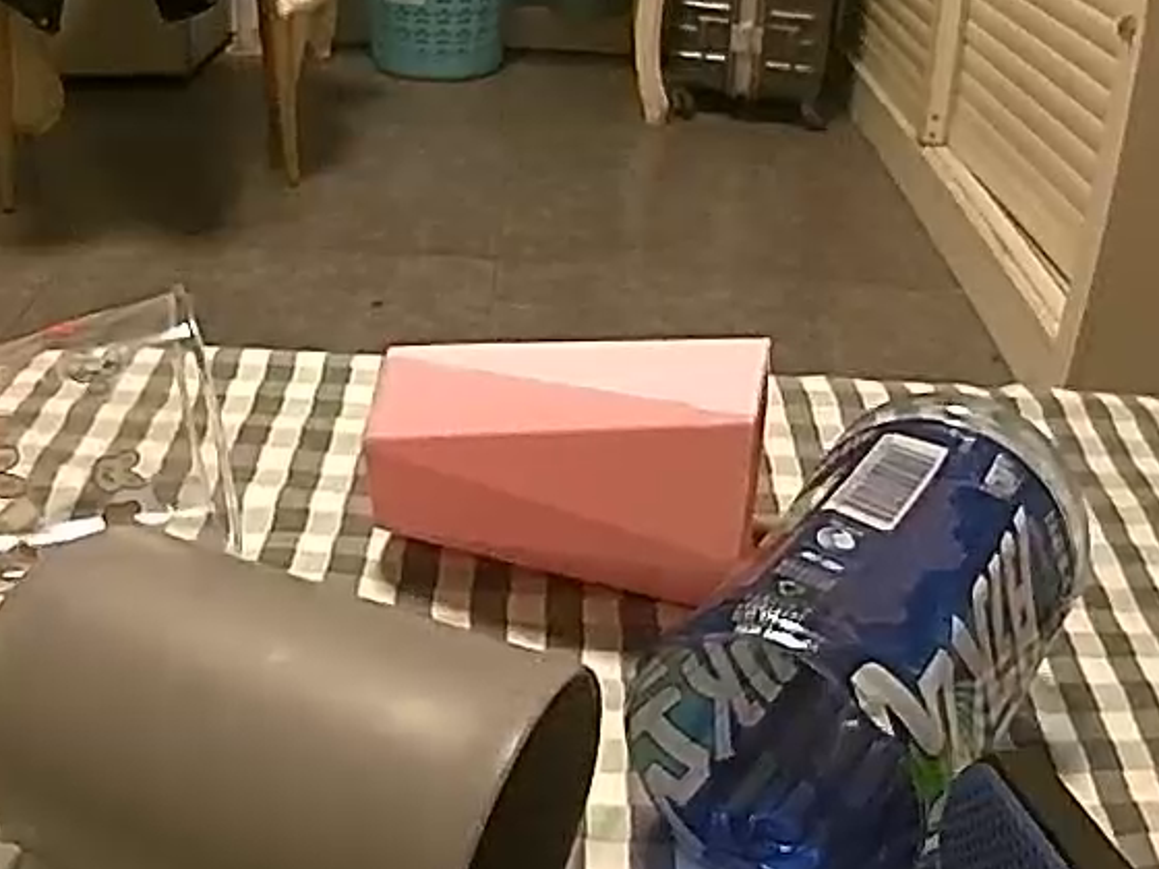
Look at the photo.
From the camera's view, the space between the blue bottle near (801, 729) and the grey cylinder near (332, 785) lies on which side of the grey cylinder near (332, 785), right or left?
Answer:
Right
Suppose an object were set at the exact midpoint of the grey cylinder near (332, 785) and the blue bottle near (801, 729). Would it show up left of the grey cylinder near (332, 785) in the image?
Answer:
No
